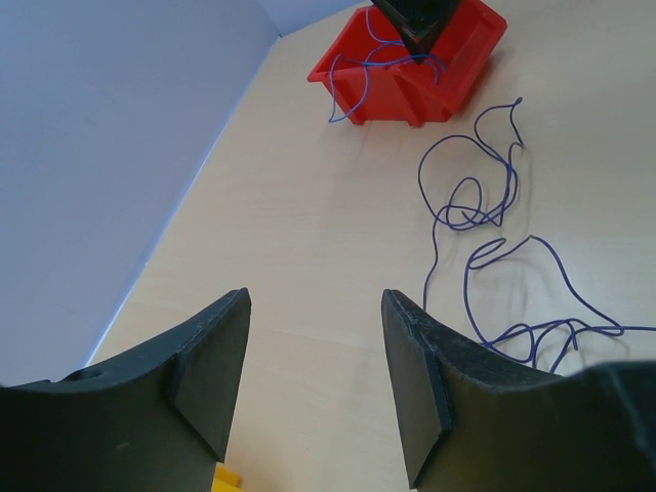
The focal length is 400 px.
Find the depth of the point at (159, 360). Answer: 8.2 cm.
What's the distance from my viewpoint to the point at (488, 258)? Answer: 31.0 cm.
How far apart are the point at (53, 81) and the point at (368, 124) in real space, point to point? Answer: 42.1 cm.
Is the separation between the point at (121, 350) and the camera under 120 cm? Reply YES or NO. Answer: YES.
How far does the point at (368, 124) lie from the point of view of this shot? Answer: 49.1 cm.
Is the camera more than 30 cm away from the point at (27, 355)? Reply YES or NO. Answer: YES.
